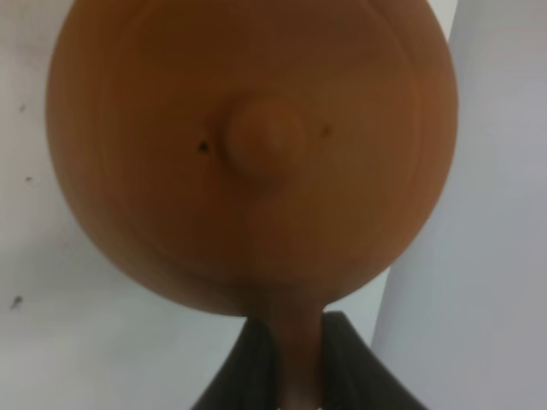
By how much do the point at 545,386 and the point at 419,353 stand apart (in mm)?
98

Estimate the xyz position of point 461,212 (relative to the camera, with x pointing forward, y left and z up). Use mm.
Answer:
(420, -154, -3)

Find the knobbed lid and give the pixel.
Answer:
(266, 131)

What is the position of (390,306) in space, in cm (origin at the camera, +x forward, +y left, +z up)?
(45.9, -10.5, -8.7)

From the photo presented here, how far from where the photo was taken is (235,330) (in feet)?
0.76

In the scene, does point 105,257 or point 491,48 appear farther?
point 491,48

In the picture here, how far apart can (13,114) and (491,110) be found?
35.7cm

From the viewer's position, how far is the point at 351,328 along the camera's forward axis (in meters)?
0.10

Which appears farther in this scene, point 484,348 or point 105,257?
point 484,348

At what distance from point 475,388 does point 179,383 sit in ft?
0.98

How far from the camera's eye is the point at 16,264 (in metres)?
0.14

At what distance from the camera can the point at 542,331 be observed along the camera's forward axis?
387mm

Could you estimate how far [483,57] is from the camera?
0.39 metres

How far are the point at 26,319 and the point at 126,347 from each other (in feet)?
0.14

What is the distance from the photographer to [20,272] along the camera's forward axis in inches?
5.70

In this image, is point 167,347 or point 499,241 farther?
point 499,241

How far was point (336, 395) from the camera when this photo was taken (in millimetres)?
92

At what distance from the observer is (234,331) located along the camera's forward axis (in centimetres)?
23.3
